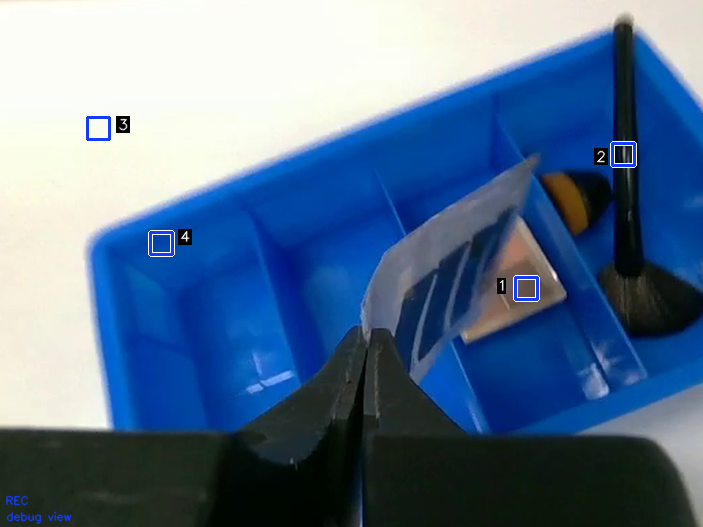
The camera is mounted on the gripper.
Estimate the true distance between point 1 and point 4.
221 millimetres
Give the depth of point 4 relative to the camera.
332 millimetres
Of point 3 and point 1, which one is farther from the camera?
Point 3
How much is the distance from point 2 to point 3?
412 millimetres
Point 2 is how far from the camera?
299 millimetres
